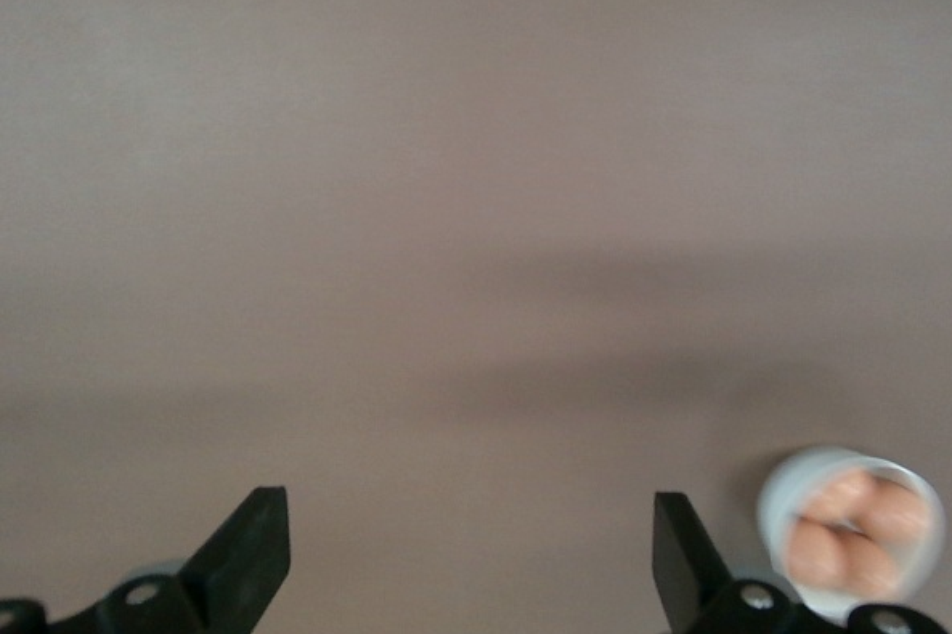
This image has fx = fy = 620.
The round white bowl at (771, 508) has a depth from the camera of 444 mm.
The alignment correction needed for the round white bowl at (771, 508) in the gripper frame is 196 mm to the right and 137 mm down.
